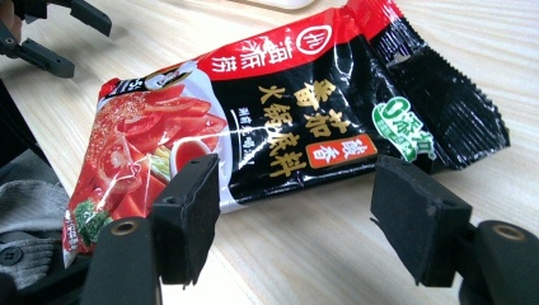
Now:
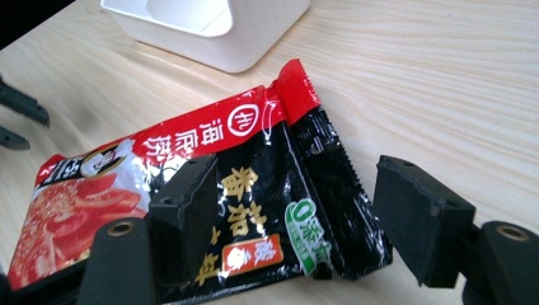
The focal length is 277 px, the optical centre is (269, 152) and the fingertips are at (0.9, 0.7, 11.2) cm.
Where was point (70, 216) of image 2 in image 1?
[141, 119]
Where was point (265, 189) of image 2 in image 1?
[345, 97]
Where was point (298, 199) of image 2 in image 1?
[387, 99]
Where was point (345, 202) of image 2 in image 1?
[445, 95]
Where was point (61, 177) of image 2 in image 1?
[126, 90]
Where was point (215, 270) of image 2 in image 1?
[301, 163]
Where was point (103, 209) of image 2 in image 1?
[174, 112]
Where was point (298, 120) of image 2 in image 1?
[377, 33]
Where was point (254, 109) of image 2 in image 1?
[325, 30]
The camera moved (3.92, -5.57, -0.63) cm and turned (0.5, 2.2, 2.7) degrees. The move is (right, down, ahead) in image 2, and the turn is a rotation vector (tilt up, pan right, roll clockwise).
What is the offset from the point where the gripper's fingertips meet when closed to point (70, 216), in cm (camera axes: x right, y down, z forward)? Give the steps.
Same point in image 1: (141, 119)
Lens distortion: small
With the camera's turn undone = (141, 119) rotated by (-0.5, -2.2, -2.7) degrees = (127, 127)
Shift in y = 127 − 216 = -89 px
Pixels from centre = 127 − 152 = -25 px
Depth = (focal length × move down − pixels from centre × move ahead) / shift = (277 × (-5.57) − (-25) × (-0.63)) / (-89) = (-1542.89 − 15.75) / (-89) = -1558.64 / (-89) = 17.5 cm
Right of the camera = (x − centre x) × depth / focal length = (70 − 269) × 17.5 / 277 = -12.6 cm
Down from the camera = (y − centre y) × depth / focal length = (216 − 152) × 17.5 / 277 = 4.0 cm
From the fingertips = (right, down, depth) − fingertips = (-12.6, 4.0, 17.5) − (0.9, 0.7, 11.2) = (-13.5, 3.3, 6.3) cm
Is that point where the fingertips would close? no
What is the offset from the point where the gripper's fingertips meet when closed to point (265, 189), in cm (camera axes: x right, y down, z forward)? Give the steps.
Same point in image 1: (345, 97)
Lens distortion: small
With the camera's turn undone = (345, 97) rotated by (-0.5, -2.2, -2.7) degrees = (331, 97)
Shift in y = 97 − 189 = -92 px
Pixels from centre = 97 − 152 = -55 px
Depth = (focal length × move down − pixels from centre × move ahead) / shift = (277 × (-5.57) − (-55) × (-0.63)) / (-92) = (-1542.89 − 34.65) / (-92) = -1577.54 / (-92) = 17.1 cm
Right of the camera = (x − centre x) × depth / focal length = (265 − 269) × 17.1 / 277 = -0.2 cm
Down from the camera = (y − centre y) × depth / focal length = (189 − 152) × 17.1 / 277 = 2.3 cm
From the fingertips = (right, down, depth) − fingertips = (-0.2, 2.3, 17.1) − (0.9, 0.7, 11.2) = (-1.1, 1.6, 5.9) cm
Is that point where the fingertips would close? no
